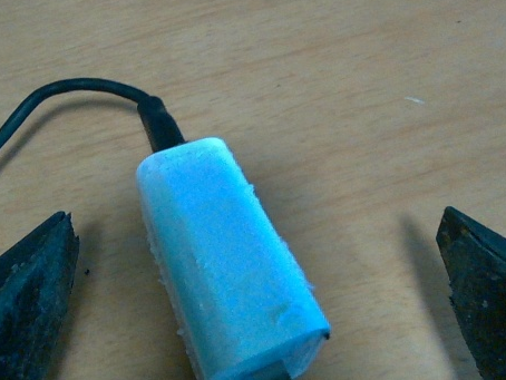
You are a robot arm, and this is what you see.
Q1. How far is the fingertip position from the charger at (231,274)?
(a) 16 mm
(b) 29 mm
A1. a

